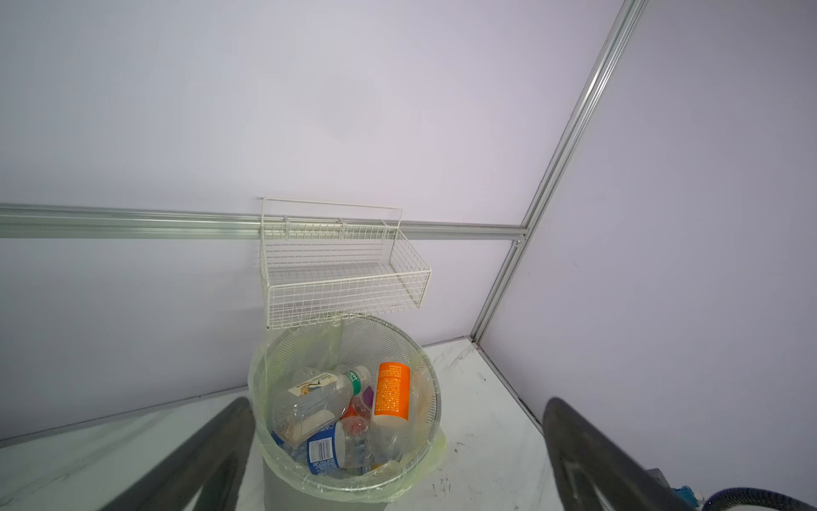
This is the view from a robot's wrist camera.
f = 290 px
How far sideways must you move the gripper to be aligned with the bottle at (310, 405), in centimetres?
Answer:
left: 12.5
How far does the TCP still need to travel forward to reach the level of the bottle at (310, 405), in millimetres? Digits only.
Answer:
215
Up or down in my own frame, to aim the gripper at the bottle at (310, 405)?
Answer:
down
